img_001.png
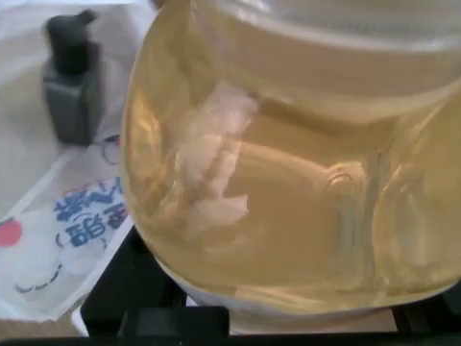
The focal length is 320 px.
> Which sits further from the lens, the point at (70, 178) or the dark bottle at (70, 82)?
The point at (70, 178)
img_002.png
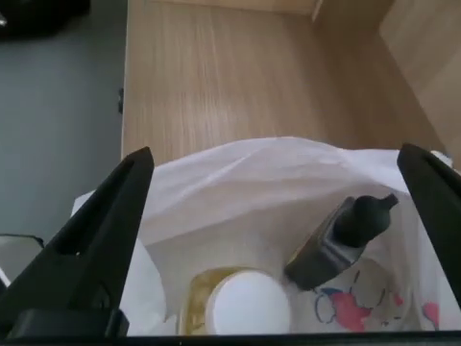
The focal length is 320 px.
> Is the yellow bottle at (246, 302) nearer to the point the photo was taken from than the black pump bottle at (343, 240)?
Yep
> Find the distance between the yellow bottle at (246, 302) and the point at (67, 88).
130.4 cm
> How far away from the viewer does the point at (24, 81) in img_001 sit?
33.2 cm
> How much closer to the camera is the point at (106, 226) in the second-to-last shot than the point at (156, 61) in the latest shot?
15.4 cm
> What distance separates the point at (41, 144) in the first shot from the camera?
34.1 cm
